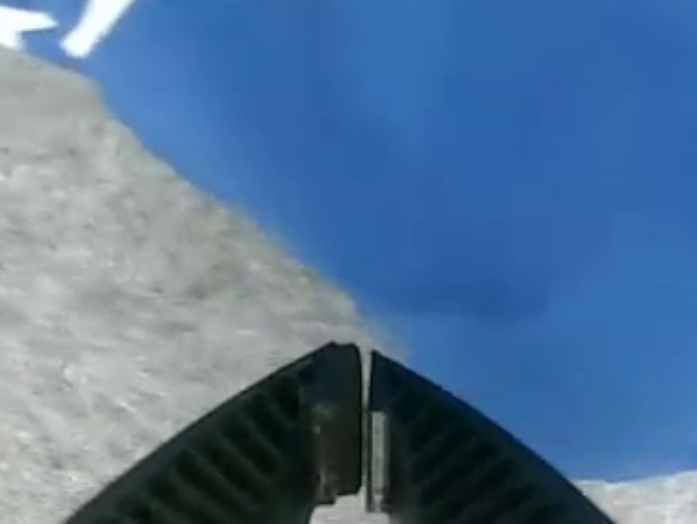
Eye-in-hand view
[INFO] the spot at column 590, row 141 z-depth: 13.9 cm
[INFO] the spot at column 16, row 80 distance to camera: 15.5 cm
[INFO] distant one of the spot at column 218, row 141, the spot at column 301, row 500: The spot at column 218, row 141
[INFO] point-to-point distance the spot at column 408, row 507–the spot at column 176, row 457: 2.6 cm
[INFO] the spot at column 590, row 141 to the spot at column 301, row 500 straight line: 6.4 cm
